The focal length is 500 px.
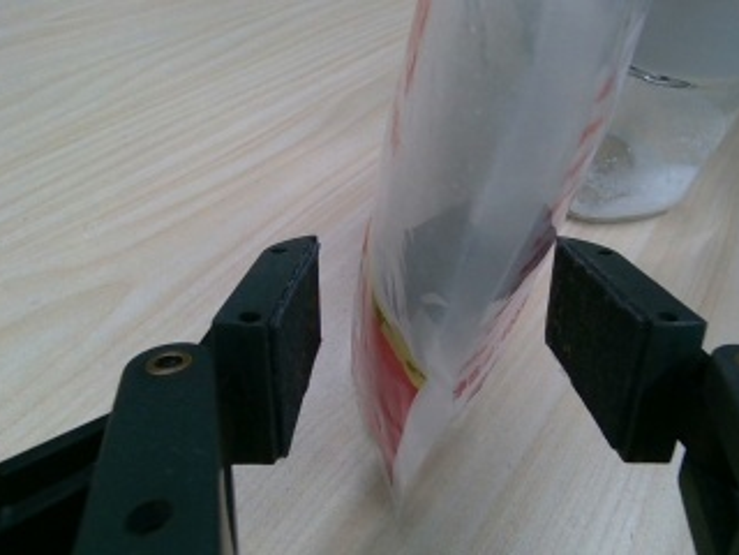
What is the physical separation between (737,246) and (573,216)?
75mm

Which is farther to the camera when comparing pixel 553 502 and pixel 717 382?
pixel 553 502

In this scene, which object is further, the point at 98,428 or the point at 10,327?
the point at 10,327

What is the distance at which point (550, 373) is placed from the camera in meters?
0.159

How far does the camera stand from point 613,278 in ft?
0.279

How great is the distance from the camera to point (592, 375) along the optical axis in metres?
0.088

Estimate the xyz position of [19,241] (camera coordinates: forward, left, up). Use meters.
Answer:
(0.180, 0.120, 0.012)

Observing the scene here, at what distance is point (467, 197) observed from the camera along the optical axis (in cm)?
8.6

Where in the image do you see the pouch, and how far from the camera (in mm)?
(467, 232), 88 mm

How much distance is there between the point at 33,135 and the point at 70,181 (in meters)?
0.037

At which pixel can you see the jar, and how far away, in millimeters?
[677, 128], 176 millimeters

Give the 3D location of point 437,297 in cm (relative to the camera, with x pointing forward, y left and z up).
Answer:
(9.5, -1.3, -0.4)

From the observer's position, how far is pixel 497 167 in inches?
3.23

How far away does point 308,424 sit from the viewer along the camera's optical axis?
14.3cm

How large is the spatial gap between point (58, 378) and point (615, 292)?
0.147 metres

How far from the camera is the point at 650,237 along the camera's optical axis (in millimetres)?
208

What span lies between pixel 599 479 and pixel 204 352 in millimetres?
118

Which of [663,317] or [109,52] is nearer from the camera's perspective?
[663,317]

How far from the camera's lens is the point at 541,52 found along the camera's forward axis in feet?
0.206
